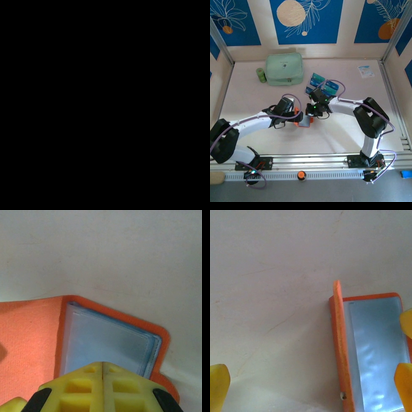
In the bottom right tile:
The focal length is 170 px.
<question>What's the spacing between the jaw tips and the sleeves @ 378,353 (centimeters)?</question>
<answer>The sleeves @ 378,353 is 6.9 centimetres away.</answer>
